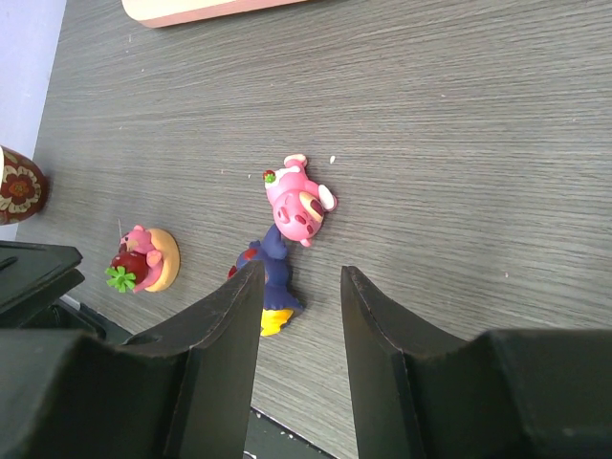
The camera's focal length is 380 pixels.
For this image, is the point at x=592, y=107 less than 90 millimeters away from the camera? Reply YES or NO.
NO.

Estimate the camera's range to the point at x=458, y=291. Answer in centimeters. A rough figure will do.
20 centimeters.

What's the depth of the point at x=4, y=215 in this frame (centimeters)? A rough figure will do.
51 centimeters.

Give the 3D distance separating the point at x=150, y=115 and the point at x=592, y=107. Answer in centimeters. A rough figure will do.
40 centimeters.

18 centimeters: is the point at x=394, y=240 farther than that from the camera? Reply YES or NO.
YES.

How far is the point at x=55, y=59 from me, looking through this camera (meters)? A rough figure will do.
0.60 meters.

